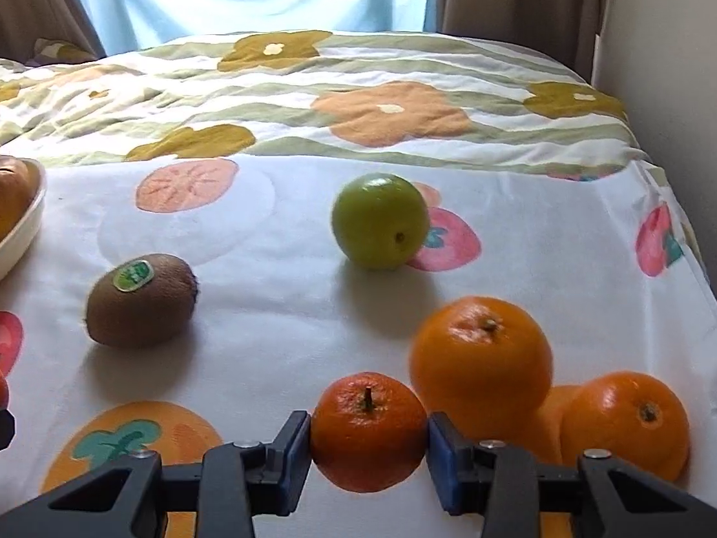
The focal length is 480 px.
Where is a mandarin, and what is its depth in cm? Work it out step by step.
Location: (369, 432)
Opposite edges: (369, 372), (369, 493)
Apparent size = 493 − 372 = 121 px
Actual size ≈ 3.3 cm
Depth = focal length × actual size / apparent size = 480 × 3.3 / 121 = 13.1 cm
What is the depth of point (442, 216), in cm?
31.1
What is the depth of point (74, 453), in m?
0.193
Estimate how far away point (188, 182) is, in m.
0.346
